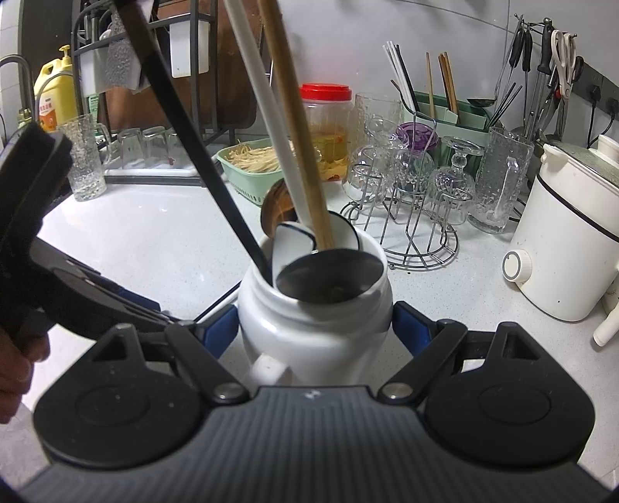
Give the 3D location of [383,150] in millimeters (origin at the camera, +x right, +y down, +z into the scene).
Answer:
(90, -112, 345)

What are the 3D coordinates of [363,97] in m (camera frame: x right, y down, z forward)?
(0.080, -0.222, 0.409)

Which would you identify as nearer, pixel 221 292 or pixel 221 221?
pixel 221 292

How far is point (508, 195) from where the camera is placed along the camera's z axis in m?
0.323

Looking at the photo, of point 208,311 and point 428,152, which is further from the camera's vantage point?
point 428,152

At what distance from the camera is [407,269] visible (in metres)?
0.320

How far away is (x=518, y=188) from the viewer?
0.325 m

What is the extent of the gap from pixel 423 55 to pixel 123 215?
0.589m

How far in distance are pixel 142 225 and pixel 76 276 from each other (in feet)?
0.872

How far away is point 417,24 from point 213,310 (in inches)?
21.91

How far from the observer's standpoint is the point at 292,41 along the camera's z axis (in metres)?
0.448

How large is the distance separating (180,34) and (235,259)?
0.352 metres

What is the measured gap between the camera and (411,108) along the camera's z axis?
402 millimetres

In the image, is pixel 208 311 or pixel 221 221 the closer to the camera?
pixel 208 311

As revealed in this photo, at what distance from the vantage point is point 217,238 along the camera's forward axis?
1.144 feet

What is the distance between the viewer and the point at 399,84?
1.279ft

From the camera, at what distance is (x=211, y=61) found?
403 millimetres
